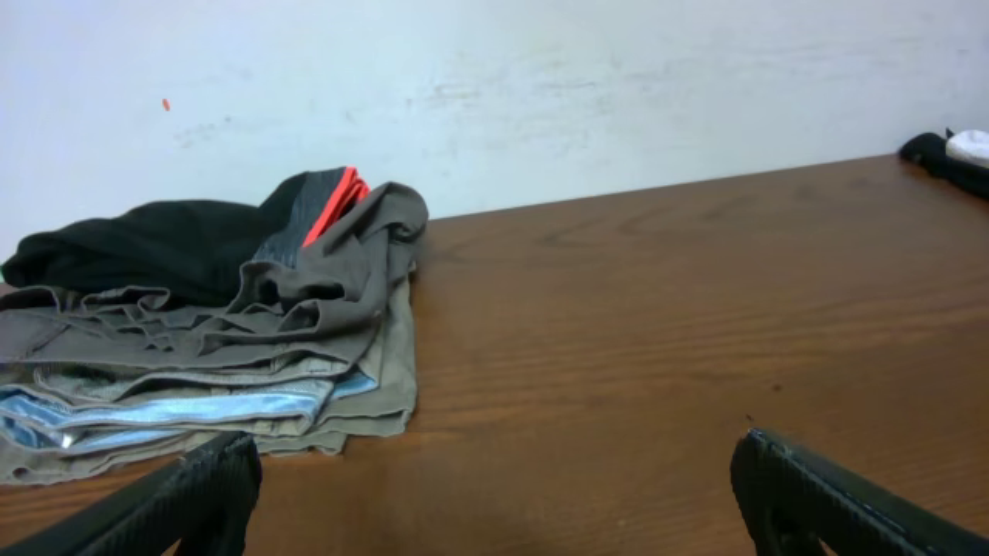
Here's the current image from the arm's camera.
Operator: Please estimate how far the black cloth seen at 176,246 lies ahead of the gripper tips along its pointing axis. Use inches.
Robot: 11.7 inches.
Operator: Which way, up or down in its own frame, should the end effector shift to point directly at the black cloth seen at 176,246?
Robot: Down.
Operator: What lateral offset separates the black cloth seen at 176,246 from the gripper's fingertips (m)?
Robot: Left by 0.257 metres.
